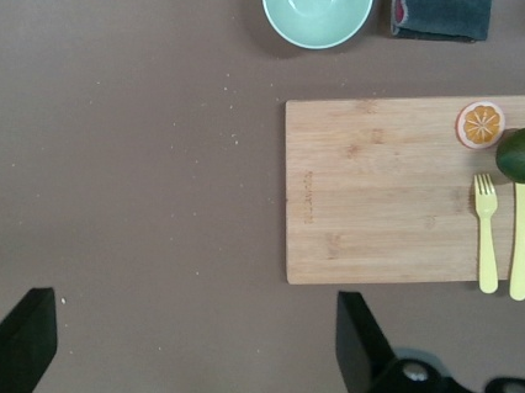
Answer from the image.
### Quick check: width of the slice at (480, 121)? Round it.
My estimate is 6 cm.

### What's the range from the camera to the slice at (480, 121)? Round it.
The depth is 56 cm.

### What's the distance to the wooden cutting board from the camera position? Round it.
Roughly 59 cm.

